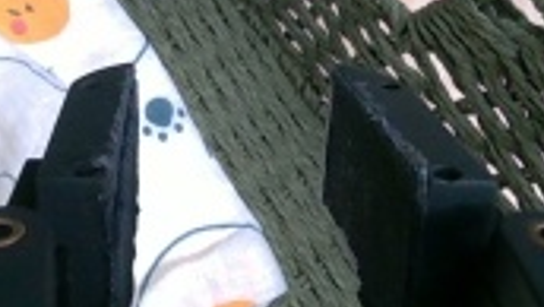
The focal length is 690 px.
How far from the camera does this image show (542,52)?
0.19 m

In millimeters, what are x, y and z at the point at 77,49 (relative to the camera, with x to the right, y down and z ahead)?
(-65, -35, 222)

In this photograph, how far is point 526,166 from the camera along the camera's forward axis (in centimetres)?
21.9

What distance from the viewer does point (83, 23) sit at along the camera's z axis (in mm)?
226

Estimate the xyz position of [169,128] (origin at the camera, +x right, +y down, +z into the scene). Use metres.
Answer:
(-0.036, -0.009, 0.234)

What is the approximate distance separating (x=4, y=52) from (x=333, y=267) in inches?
5.64

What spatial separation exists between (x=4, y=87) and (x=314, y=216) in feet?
0.42

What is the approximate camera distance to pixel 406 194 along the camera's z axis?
80mm

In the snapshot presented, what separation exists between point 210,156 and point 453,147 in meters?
0.16

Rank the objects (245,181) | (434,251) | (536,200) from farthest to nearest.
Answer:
(245,181), (536,200), (434,251)

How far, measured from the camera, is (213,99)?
259 mm

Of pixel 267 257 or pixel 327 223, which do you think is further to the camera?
pixel 327 223

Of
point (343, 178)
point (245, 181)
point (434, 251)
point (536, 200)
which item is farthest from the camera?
point (245, 181)

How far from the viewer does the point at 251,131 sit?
26.3cm

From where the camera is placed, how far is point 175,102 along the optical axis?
0.781 ft

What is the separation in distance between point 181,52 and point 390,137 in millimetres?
182

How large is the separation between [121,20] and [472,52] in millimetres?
116

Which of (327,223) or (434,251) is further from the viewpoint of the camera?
(327,223)

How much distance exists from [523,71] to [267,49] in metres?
0.10

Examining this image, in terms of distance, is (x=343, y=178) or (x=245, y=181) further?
(x=245, y=181)

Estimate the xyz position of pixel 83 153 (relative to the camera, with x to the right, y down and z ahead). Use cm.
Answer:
(-2.2, 0.0, 7.9)

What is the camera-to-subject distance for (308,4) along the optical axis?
0.821 ft

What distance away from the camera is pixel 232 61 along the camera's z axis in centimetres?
26.6
